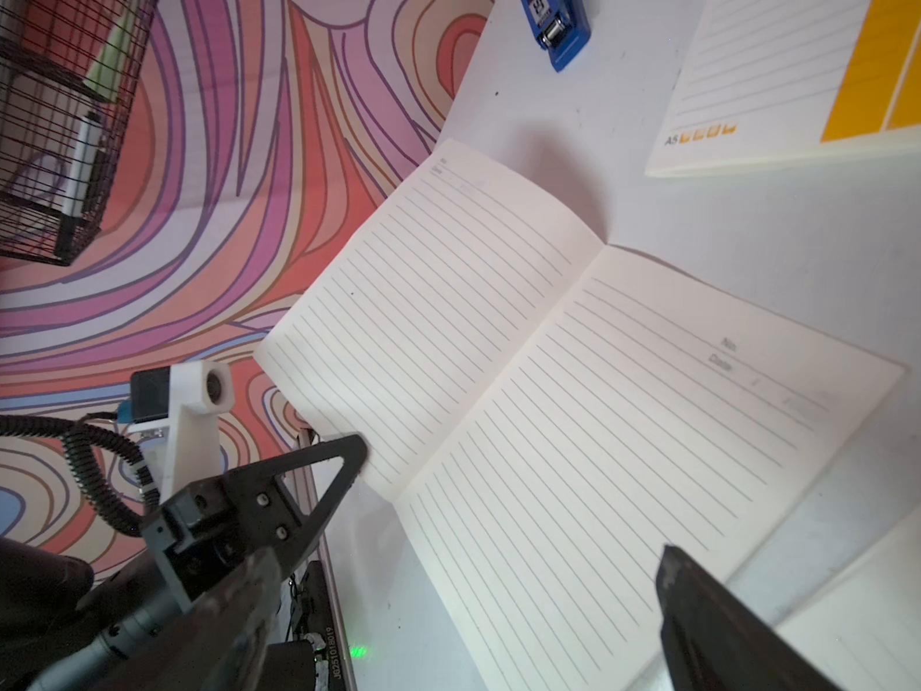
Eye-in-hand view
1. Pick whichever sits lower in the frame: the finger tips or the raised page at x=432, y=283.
The finger tips.
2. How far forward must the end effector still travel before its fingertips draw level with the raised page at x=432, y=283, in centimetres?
19.6 cm.
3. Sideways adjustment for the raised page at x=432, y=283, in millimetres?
29 mm left.
